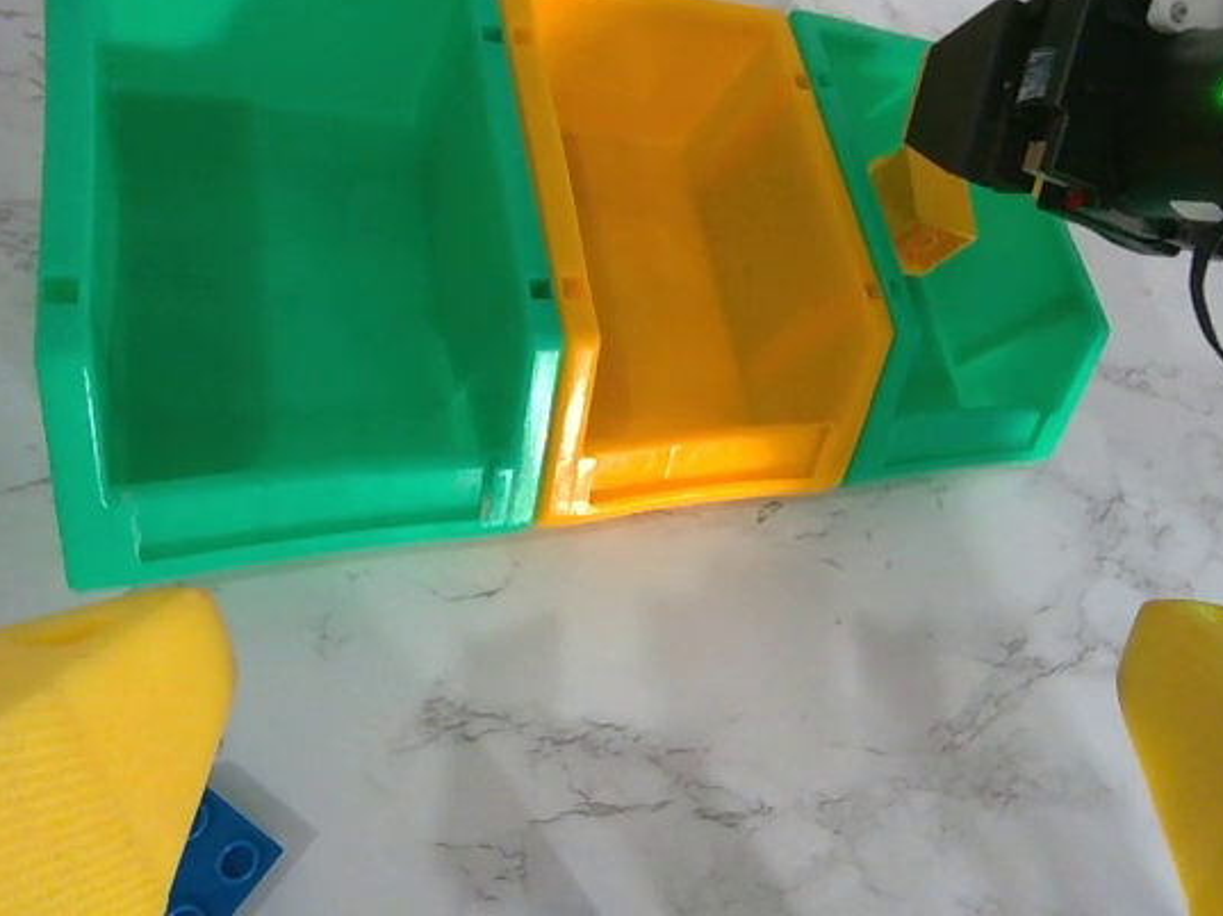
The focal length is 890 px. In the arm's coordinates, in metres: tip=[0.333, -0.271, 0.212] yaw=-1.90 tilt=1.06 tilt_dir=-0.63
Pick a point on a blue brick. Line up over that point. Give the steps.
Blue brick: at (233, 857)
Where the gripper would land: (348, 747)
Gap right in the image ~ -0.026 m
Gap up in the image ~ -0.028 m
Image right, in the arm's axes = (cos(yaw), sin(yaw)) = (cos(-1.90), sin(-1.90)) = (-0.323, -0.946)
Image up, in the arm's axes = (-sin(yaw), cos(yaw)) = (0.946, -0.323)
Move = gap right * image right + gap up * image up = -0.026 * (-0.323, -0.946) + (-0.028) * (0.946, -0.323) = (-0.018, 0.034) m
Target = tip + move = (0.333, -0.271) + (-0.018, 0.034) = (0.315, -0.237) m
Distance to move = sqrt((-0.018)**2 + 0.034**2) = 0.038 m
Already lined up (within 0.02 m)? 0.038 >= 0.02, so no
